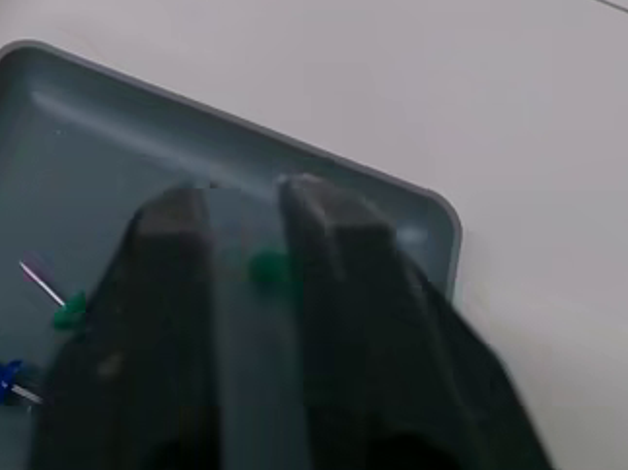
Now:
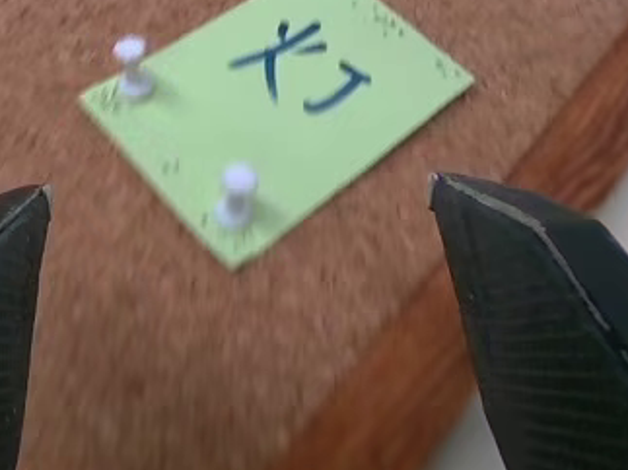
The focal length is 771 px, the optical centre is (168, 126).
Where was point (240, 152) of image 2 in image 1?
out of view
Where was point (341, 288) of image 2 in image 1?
out of view
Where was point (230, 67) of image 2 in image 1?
out of view
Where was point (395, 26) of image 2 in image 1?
out of view
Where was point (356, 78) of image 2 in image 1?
out of view
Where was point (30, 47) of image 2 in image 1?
out of view
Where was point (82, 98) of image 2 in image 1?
out of view
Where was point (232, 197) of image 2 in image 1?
out of view
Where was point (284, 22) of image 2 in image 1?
out of view
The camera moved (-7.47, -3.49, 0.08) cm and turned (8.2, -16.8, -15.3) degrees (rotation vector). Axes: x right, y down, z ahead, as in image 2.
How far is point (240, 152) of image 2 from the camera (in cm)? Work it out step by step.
In image 1: out of view, so can't triangulate
Estimated depth ≈ 15.6 cm
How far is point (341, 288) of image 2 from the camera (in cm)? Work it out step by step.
In image 1: out of view, so can't triangulate
Estimated depth ≈ 14.0 cm
